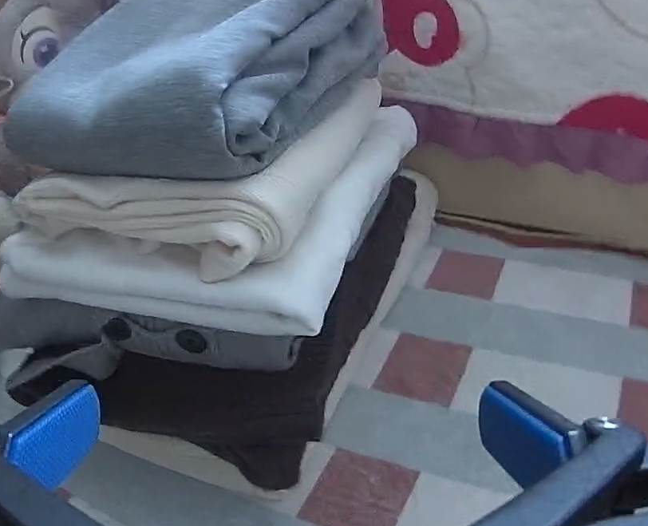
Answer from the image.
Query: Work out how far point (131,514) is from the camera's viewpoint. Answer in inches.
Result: 16.8
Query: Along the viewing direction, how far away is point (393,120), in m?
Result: 0.504
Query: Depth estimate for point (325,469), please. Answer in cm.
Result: 45.0
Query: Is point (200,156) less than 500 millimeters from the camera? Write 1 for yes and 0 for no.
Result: 1
